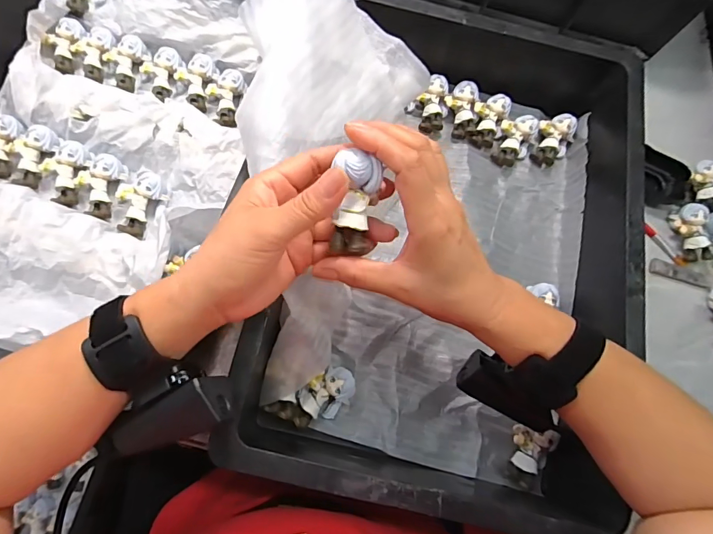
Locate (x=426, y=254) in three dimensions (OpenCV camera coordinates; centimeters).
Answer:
(4.1, -0.7, 24.7)

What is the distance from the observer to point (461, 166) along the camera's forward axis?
0.458 m

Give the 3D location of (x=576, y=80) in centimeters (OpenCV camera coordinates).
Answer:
(23.7, -20.2, 45.9)

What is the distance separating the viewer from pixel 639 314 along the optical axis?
0.348 m

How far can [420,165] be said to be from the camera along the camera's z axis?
23.5 centimetres

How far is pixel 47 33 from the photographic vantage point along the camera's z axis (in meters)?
0.400

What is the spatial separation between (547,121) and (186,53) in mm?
398

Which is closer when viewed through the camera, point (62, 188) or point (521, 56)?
point (62, 188)

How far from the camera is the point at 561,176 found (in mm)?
471

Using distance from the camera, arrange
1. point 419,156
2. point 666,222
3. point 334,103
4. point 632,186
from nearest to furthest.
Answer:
1. point 419,156
2. point 334,103
3. point 632,186
4. point 666,222

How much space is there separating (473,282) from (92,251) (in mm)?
313

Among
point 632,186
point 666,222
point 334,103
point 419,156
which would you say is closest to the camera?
point 419,156

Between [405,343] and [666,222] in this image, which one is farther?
[666,222]

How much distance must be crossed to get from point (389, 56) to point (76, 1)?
327 mm

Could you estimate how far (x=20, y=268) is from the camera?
33.9 cm

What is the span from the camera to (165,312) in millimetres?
223

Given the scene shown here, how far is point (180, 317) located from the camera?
0.224 m

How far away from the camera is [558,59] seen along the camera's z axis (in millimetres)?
460

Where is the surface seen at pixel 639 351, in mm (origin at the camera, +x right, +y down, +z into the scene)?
(224, 67, 341)

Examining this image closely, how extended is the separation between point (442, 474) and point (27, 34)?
1.862 feet

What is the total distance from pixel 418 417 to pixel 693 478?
0.612 ft

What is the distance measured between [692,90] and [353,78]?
45.5cm

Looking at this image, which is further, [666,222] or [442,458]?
[666,222]
